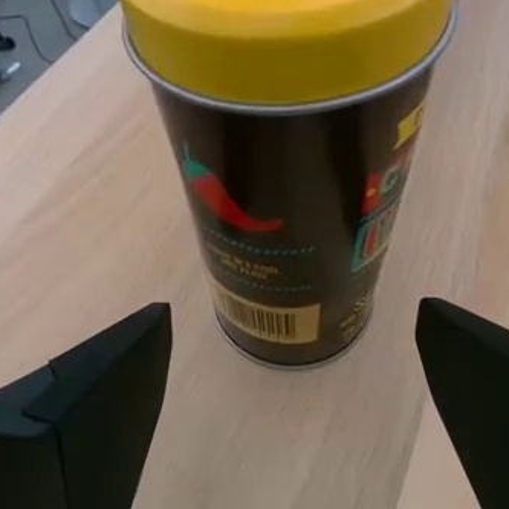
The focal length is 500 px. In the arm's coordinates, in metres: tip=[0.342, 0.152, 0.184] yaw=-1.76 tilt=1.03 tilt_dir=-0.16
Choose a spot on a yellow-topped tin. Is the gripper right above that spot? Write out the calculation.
Yellow-topped tin: pixel (291, 141)
Going straight down, the gripper lands at: (297, 398)
Error right in the image ≈ -0.001 m
Error up in the image ≈ 0.007 m
Image right, in the arm's axes = (cos(yaw), sin(yaw)) = (cos(-1.76), sin(-1.76)) = (-0.188, -0.982)
Image up, in the arm's axes = (-sin(yaw), cos(yaw)) = (0.982, -0.188)
Move = error right · image right + error up · image up = -0.001 · (-0.188, -0.982) + 0.007 · (0.982, -0.188) = (0.007, 0.000) m
Goal = tip + move = (0.342, 0.152) + (0.007, 0.000) = (0.349, 0.152) m
Length of the move = √(0.007² + 0.000²) = 0.007 m
Lined up (within 0.02 m)? 0.007 < 0.02, so yes
